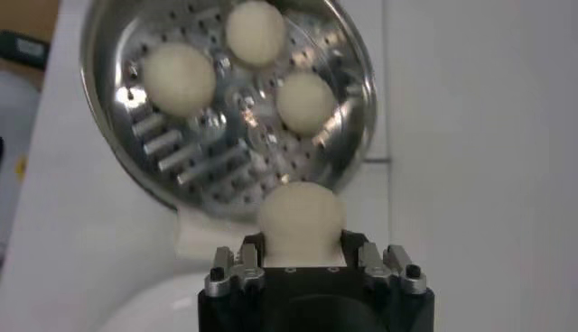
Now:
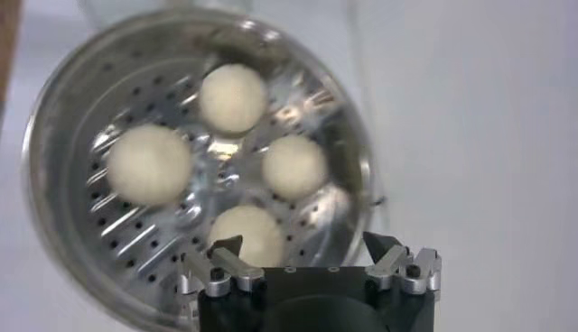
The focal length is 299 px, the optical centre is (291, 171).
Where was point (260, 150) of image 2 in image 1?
[277, 84]
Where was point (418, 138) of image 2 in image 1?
[428, 103]
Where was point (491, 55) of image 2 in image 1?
[510, 23]
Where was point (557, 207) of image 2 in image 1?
[544, 171]
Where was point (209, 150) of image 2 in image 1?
[231, 76]
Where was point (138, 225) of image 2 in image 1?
[164, 130]
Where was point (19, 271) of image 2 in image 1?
[60, 166]
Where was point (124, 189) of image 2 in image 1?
[155, 96]
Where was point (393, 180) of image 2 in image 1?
[399, 142]
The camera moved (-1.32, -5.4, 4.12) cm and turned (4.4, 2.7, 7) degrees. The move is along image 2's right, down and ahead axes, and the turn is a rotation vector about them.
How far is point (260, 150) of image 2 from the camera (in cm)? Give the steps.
In image 1: (277, 84)
Lens distortion: small
With the camera's turn undone = (277, 84) rotated by (-4.4, -2.7, -7) degrees = (254, 111)
Shift in y = 111 − 150 = -39 px
Pixels from centre = 111 − 171 = -60 px
Depth = (focal length × move down − pixels from centre × move ahead) / shift = (299 × (-5.4) − (-60) × 4.12) / (-39) = (-1614.6 − (-247.2)) / (-39) = -1367.4 / (-39) = 35.1 cm
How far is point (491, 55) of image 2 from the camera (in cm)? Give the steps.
In image 1: (510, 23)
Lens distortion: small
With the camera's turn undone = (510, 23) rotated by (-4.4, -2.7, -7) degrees = (465, 32)
Shift in x = 465 − 491 = -26 px
Pixels from centre = 465 − 291 = 174 px
Depth = (focal length × move right − pixels from centre × move ahead) / shift = (299 × (-1.32) − 174 × 4.12) / (-26) = (-394.68 − 716.88) / (-26) = -1111.56 / (-26) = 42.8 cm
